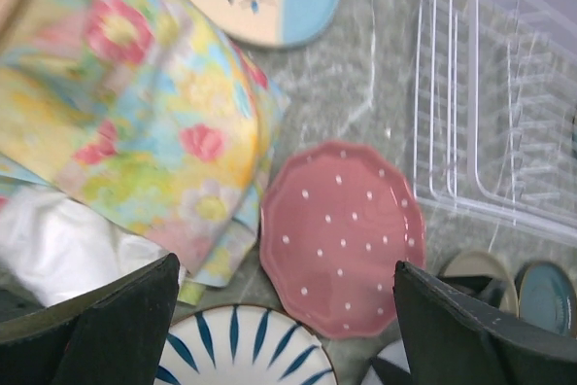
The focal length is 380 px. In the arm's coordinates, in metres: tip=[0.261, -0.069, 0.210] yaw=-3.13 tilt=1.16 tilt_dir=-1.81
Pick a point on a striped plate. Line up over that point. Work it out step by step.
Striped plate: at (245, 384)
Where the gripper would land: (189, 283)
Error right in the image: about 0.058 m
Error up in the image: about -0.082 m
Image right, in the arm's axes = (cos(yaw), sin(yaw)) = (cos(-3.13), sin(-3.13)) = (-1.000, -0.012)
Image up, in the arm's axes = (-sin(yaw), cos(yaw)) = (0.012, -1.000)
Move = error right * image right + error up * image up = 0.058 * (-1.000, -0.012) + (-0.082) * (0.012, -1.000) = (-0.059, 0.081) m
New position = tip + move = (0.261, -0.069) + (-0.059, 0.081) = (0.202, 0.012) m
Length of the move = sqrt((-0.059)^2 + 0.081^2) = 0.100 m
Lined up to begin with (within 0.02 m)? 0.100 >= 0.02, so no
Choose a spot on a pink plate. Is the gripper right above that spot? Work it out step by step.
Pink plate: at (342, 217)
Where the gripper would land: (189, 283)
Error right in the image: about 0.153 m
Error up in the image: about 0.073 m
Image right, in the arm's axes = (cos(yaw), sin(yaw)) = (cos(-3.13), sin(-3.13)) = (-1.000, -0.012)
Image up, in the arm's axes = (-sin(yaw), cos(yaw)) = (0.012, -1.000)
Move = error right * image right + error up * image up = 0.153 * (-1.000, -0.012) + 0.073 * (0.012, -1.000) = (-0.152, -0.075) m
New position = tip + move = (0.261, -0.069) + (-0.152, -0.075) = (0.109, -0.144) m
Length of the move = sqrt((-0.152)^2 + (-0.075)^2) = 0.169 m
Lined up (within 0.02 m)? 0.169 >= 0.02, so no
